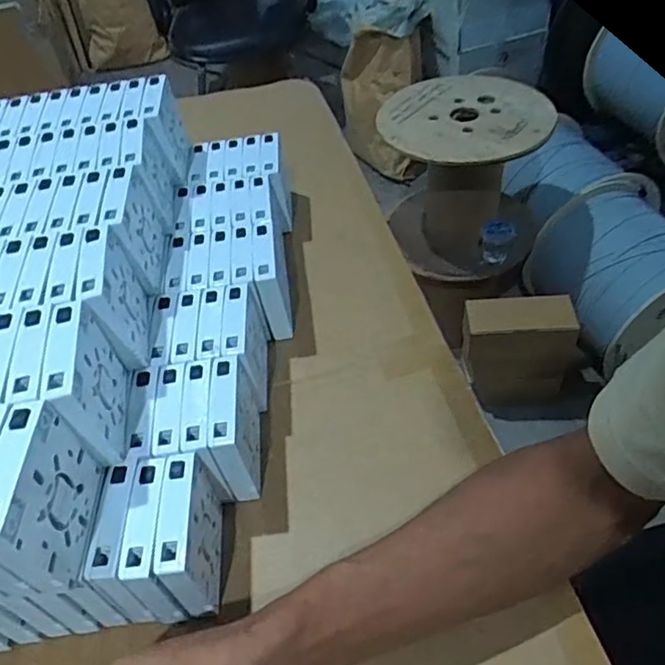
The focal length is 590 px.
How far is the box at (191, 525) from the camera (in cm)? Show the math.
Edges: (192, 454), (187, 613)
Real span: about 11.5 cm
Apparent span = sqrt((192 - 187)^2 + (613 - 454)^2) = 159 px
Depth = focal length * real span / apparent span = 590 * 11.5 / 159 = 42.7 cm
